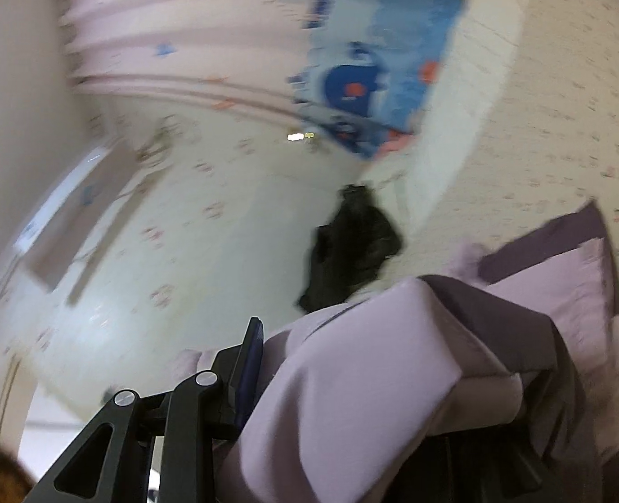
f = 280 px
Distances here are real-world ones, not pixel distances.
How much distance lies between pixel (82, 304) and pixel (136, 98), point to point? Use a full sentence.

The estimated distance from pixel (136, 98) to pixel (82, 304) is 1.348 m.

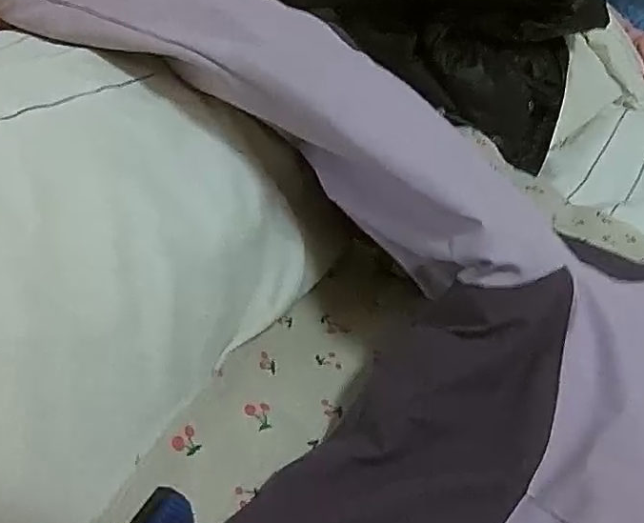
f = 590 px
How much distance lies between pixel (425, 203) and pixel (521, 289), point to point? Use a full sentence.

The estimated distance from pixel (521, 289) to pixel (425, 203) is 0.058 m.

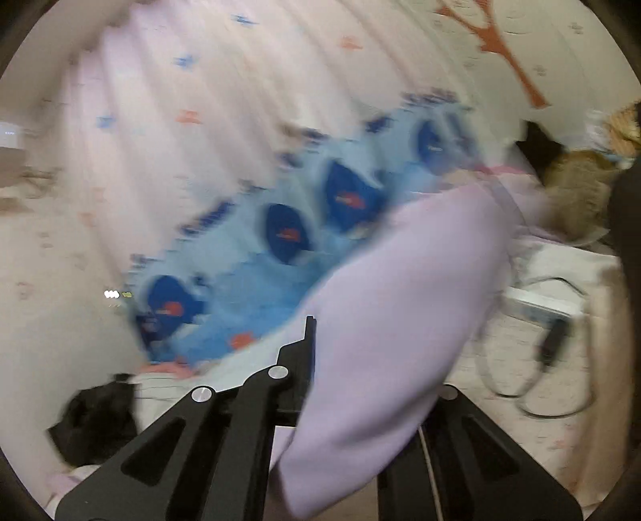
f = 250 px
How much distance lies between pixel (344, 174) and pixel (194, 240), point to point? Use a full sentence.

The estimated distance from pixel (194, 240) to pixel (344, 174) is 0.600 m.

